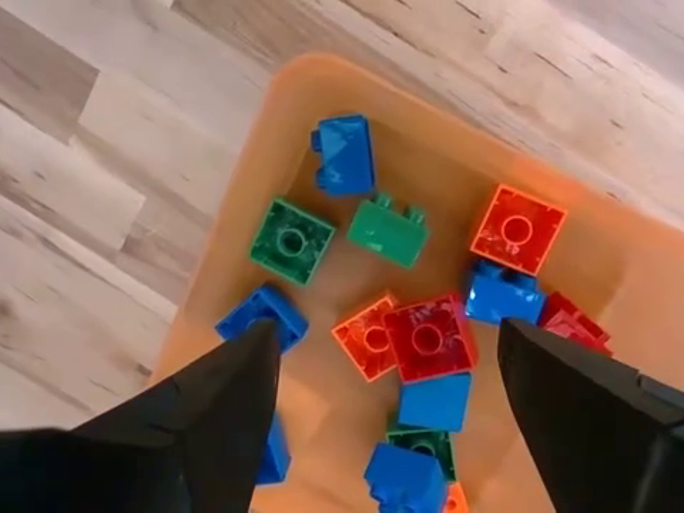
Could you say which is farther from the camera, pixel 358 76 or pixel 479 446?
pixel 479 446

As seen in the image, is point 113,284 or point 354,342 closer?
point 354,342

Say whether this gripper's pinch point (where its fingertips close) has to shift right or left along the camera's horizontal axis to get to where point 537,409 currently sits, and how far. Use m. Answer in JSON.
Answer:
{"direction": "right", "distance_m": 0.025}

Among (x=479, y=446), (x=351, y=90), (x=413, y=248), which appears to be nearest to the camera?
(x=413, y=248)

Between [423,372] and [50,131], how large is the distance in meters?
0.228

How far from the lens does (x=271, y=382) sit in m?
0.096

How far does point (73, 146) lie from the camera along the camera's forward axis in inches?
9.67

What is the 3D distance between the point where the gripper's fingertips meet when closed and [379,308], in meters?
0.114

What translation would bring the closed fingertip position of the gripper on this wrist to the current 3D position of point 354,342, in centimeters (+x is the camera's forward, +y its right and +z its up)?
(11.7, -0.7, -2.3)

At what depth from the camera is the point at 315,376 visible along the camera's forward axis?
256mm

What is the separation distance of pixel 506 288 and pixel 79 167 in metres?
0.226

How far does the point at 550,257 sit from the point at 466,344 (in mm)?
64

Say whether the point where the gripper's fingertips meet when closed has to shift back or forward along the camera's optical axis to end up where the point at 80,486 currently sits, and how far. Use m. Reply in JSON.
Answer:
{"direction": "back", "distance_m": 0.069}

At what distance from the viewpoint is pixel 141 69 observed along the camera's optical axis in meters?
0.233

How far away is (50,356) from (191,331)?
3.61 inches

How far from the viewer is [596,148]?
214 mm

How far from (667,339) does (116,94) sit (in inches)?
12.06

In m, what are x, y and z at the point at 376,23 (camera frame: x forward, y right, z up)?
(0.215, 0.016, 0.108)

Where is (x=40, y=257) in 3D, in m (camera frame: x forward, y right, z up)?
(0.262, -0.170, 0.000)

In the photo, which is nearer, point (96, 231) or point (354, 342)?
point (354, 342)

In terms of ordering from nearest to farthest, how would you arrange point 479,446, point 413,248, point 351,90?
point 413,248
point 351,90
point 479,446

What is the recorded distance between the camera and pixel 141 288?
0.847 ft

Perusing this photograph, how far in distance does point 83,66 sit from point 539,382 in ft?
0.840

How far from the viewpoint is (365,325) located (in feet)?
0.727

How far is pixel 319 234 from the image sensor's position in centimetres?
22.1

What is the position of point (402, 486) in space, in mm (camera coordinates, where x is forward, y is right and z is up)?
(215, 28, -108)

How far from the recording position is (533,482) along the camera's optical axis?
25.1cm
